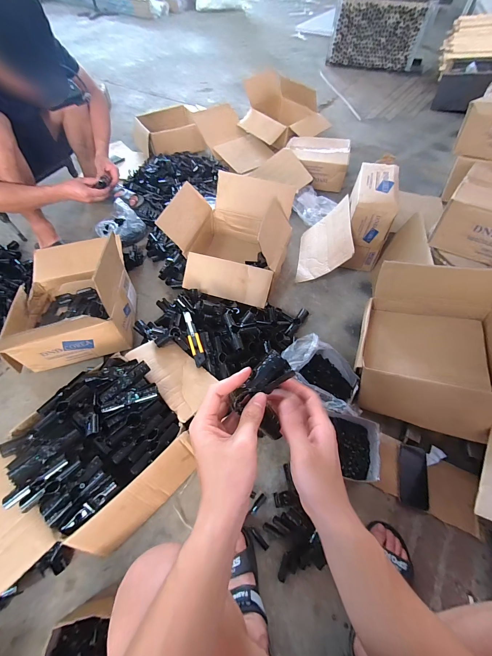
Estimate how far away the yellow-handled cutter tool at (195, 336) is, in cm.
79.1
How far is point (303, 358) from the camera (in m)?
0.734
